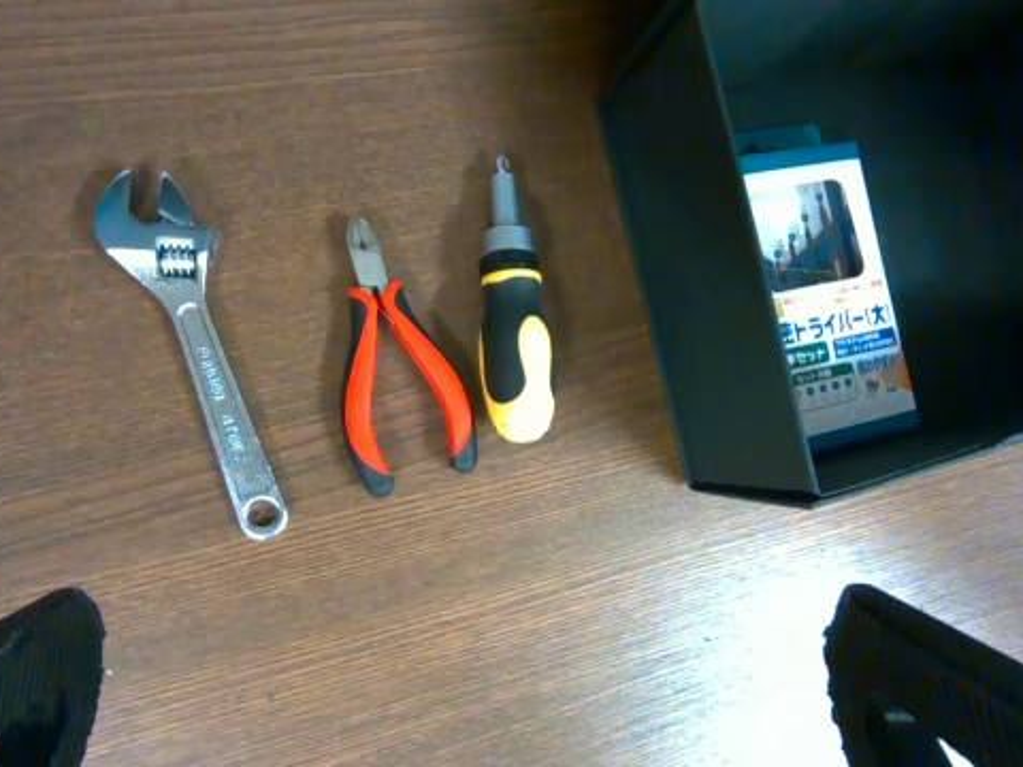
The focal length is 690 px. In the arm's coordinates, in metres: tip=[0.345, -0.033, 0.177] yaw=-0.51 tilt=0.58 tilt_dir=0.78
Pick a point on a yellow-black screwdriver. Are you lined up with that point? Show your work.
Yellow-black screwdriver: pixel (514, 337)
Going straight down, the gripper lands at: (392, 513)
Offset right in the image: about 0.044 m
Offset up in the image: about 0.069 m
Image right, in the arm's axes = (cos(yaw), sin(yaw)) = (cos(-0.51), sin(-0.51)) = (0.873, -0.488)
Image up, in the arm's axes = (-sin(yaw), cos(yaw)) = (0.488, 0.873)
Move = offset right * image right + offset up * image up = 0.044 * (0.873, -0.488) + 0.069 * (0.488, 0.873) = (0.072, 0.039) m
New position = tip + move = (0.345, -0.033) + (0.072, 0.039) = (0.417, 0.006) m
Length of the move = sqrt(0.072^2 + 0.039^2) = 0.082 m
Lined up (within 0.02 m)? 0.082 >= 0.02, so no
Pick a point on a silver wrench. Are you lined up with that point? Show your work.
Silver wrench: pixel (165, 248)
Going straight down, the gripper lands at: (392, 513)
Offset right in the image: about -0.088 m
Offset up in the image: about 0.101 m
Image right, in the arm's axes = (cos(yaw), sin(yaw)) = (cos(-0.51), sin(-0.51)) = (0.873, -0.488)
Image up, in the arm's axes = (-sin(yaw), cos(yaw)) = (0.488, 0.873)
Move = offset right * image right + offset up * image up = -0.088 * (0.873, -0.488) + 0.101 * (0.488, 0.873) = (-0.028, 0.131) m
New position = tip + move = (0.345, -0.033) + (-0.028, 0.131) = (0.317, 0.098) m
Length of the move = sqrt((-0.028)^2 + 0.131^2) = 0.134 m
Lined up (within 0.02 m)? 0.134 >= 0.02, so no
